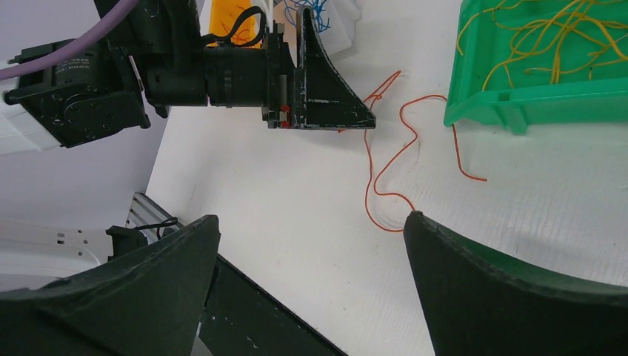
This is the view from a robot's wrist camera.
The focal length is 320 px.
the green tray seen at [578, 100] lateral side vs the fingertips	right
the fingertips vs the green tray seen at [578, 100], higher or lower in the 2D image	lower
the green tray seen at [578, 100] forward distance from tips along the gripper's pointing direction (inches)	3.2
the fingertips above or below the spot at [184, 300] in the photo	above
